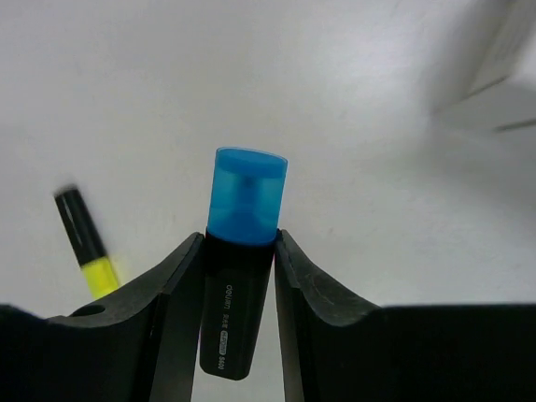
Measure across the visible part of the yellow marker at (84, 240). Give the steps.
Physical size ≈ 2.3 cm
Endpoints: (73, 246), (98, 235)
Size in the image = √((98 − 73)² + (246 − 235)²) = 27 px
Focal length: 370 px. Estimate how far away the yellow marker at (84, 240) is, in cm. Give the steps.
Depth = focal length × physical size ÷ size in the image = 370 × 2.3 ÷ 27 = 31.5 cm
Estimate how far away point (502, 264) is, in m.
0.263
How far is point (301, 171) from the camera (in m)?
0.291
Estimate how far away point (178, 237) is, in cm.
31.9
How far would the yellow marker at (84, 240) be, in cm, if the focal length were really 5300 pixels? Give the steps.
Depth = focal length × physical size ÷ size in the image = 5300 × 2.3 ÷ 27 = 451.5 cm
